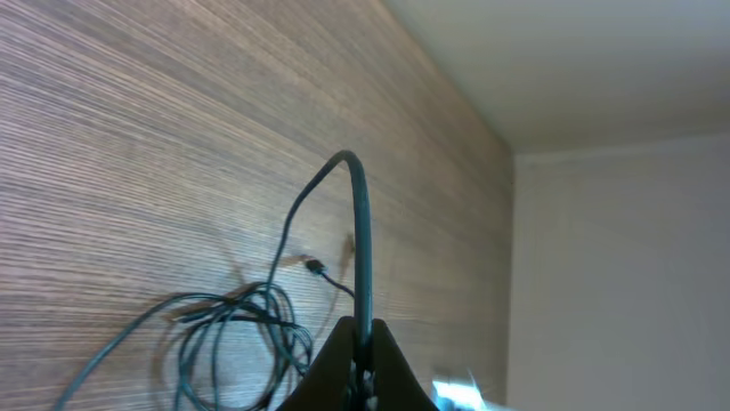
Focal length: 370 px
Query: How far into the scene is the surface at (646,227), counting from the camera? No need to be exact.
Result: Approx. 70 cm.
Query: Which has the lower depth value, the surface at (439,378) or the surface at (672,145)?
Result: The surface at (439,378).
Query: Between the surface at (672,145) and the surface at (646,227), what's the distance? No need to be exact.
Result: Approx. 17 cm.
